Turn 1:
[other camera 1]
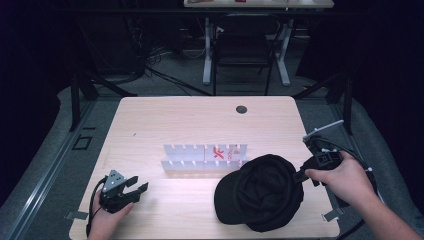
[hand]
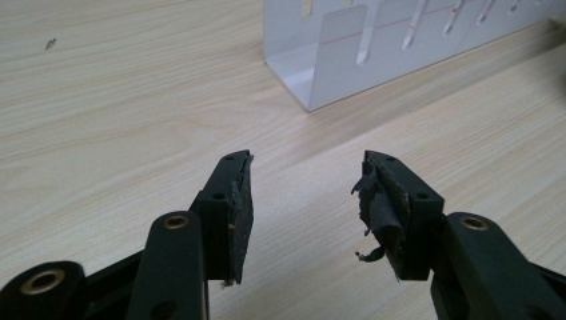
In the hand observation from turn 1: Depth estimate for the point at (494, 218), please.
15.7 cm
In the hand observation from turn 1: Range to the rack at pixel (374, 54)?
18.3 cm
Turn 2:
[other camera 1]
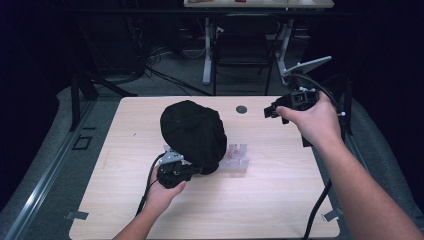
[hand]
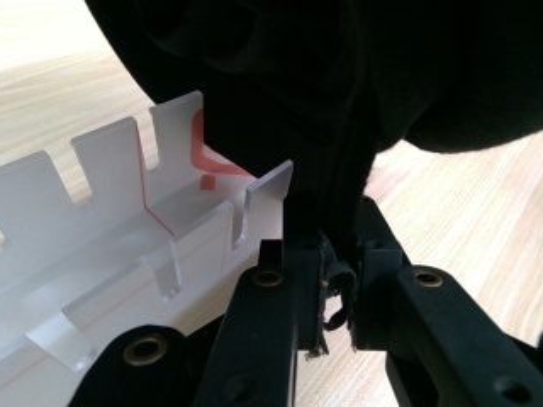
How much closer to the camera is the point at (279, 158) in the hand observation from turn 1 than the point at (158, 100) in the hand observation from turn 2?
2.6 cm
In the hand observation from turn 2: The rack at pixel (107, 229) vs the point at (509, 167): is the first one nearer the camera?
yes
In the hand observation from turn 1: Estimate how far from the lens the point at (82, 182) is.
15.5 cm
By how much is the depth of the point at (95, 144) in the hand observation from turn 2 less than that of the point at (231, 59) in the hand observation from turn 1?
6.3 cm
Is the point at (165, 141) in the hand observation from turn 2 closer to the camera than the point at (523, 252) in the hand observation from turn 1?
no
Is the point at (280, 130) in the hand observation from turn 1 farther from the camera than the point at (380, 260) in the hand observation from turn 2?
yes
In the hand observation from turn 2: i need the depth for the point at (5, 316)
17.1 cm
